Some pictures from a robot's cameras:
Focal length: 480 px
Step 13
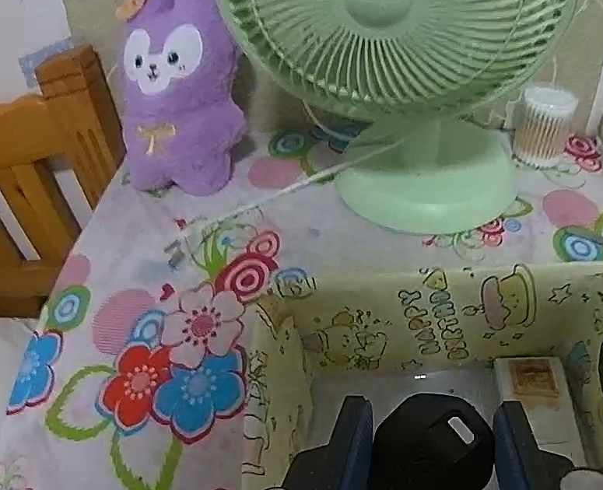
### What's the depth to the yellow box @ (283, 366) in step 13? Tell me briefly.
Somewhere near 23.9 centimetres.

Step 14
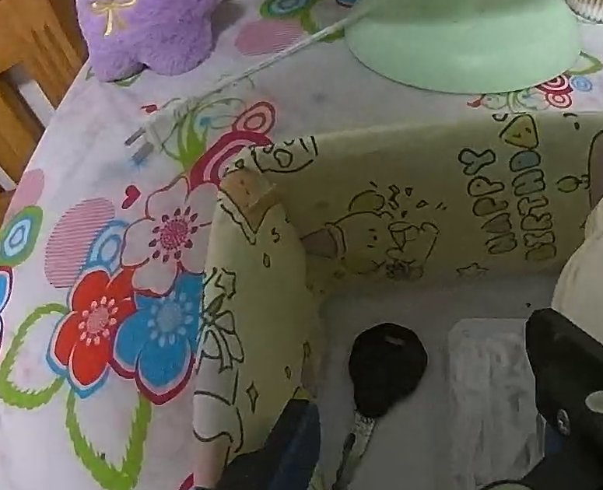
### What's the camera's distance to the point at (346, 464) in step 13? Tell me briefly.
Estimated at 8.4 centimetres.

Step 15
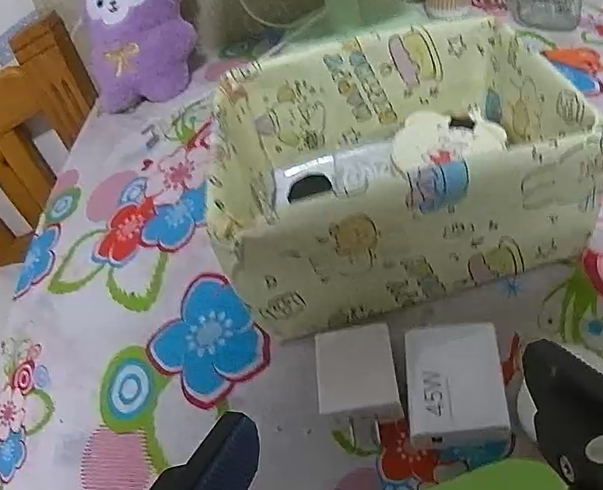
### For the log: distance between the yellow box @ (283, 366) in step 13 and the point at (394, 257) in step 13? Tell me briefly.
My estimate is 17.1 centimetres.

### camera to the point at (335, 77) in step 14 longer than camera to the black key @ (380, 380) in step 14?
Yes.

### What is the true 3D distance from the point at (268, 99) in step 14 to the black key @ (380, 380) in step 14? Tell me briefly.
My estimate is 20.6 centimetres.

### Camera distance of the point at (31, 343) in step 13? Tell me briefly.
Depth: 37.6 centimetres.

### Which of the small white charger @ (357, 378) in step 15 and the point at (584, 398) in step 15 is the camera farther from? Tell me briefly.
That would be the small white charger @ (357, 378) in step 15.

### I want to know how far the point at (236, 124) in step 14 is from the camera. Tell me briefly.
Estimated at 30.5 centimetres.

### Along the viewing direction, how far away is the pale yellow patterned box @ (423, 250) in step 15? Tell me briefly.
Roughly 22.2 centimetres from the viewpoint.

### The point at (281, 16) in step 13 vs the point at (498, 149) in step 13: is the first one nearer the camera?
Yes.

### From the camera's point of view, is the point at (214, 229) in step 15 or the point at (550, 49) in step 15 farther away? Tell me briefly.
The point at (550, 49) in step 15, it's more distant.

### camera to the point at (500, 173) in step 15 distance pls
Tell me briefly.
Somewhere near 19.2 centimetres.

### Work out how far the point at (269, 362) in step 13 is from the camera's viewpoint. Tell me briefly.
I'd estimate 22.4 centimetres.

